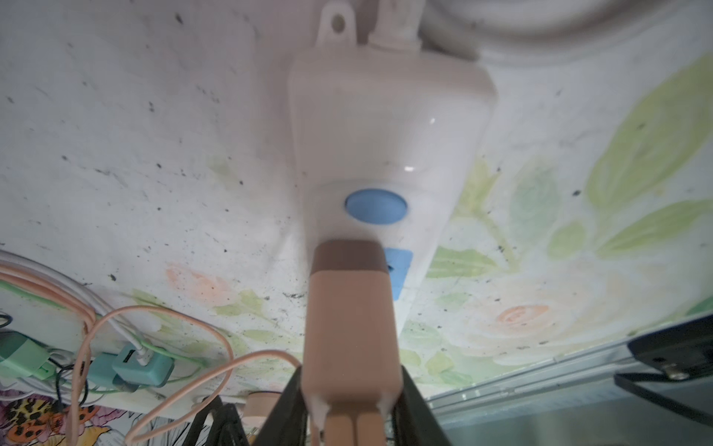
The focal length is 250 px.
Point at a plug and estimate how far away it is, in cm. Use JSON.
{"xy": [152, 375], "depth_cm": 25.4}
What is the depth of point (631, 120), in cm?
8.4
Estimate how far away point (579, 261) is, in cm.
13.0
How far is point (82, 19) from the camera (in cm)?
7.7
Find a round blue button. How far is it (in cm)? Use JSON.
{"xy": [377, 206], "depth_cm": 8.4}
